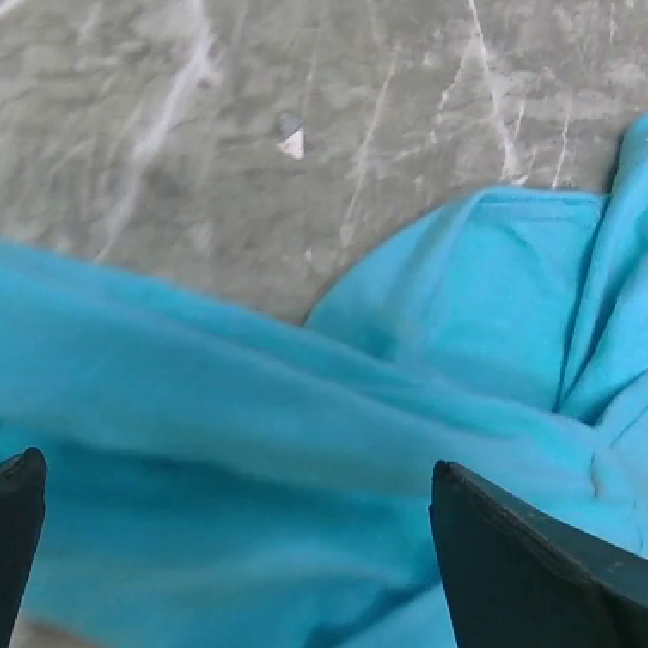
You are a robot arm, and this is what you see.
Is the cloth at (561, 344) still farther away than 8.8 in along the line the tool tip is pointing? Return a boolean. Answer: false
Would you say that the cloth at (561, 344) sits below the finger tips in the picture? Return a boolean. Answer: false
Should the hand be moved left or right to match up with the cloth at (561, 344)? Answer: right
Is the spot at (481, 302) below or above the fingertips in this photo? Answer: above
